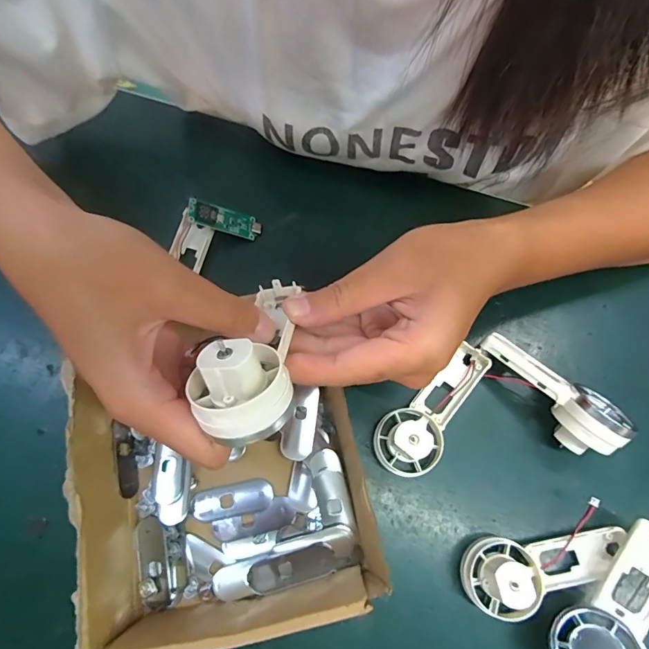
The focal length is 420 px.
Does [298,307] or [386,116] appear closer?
[298,307]

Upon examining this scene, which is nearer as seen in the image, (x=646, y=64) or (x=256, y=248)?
(x=646, y=64)

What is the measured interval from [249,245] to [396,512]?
207mm

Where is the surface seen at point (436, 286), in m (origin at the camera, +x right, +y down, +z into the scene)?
(0.049, -0.016, 0.189)

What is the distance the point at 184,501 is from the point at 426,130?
267 mm

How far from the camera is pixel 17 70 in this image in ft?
0.851

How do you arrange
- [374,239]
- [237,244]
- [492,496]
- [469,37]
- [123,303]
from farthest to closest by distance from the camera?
[374,239], [237,244], [492,496], [469,37], [123,303]

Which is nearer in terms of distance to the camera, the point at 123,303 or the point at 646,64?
the point at 123,303

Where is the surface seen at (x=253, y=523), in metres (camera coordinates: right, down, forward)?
(-0.042, 0.119, 0.239)

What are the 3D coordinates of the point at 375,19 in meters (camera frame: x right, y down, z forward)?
(0.024, -0.146, 0.216)

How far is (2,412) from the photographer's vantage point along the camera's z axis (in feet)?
0.869

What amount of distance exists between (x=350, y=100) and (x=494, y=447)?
0.226 m

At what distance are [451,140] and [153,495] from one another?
0.281 m

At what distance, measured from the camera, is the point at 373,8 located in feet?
0.694

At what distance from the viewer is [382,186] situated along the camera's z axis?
1.107ft

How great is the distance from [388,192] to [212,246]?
0.143 metres

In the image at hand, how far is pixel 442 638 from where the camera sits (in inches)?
8.90

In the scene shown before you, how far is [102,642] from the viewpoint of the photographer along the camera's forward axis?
18.5 centimetres

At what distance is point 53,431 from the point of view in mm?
258

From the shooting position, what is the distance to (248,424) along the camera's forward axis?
14.8cm

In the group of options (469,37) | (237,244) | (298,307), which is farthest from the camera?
(237,244)

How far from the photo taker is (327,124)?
0.884ft

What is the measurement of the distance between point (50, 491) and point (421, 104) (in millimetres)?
319
